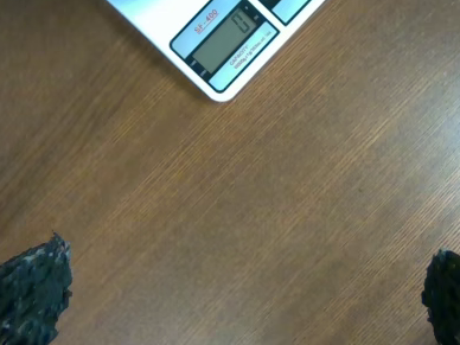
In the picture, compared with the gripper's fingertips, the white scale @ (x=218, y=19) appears higher.
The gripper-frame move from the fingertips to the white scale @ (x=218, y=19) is 2.7 cm to the left, 2.0 cm up and 23.3 cm forward.
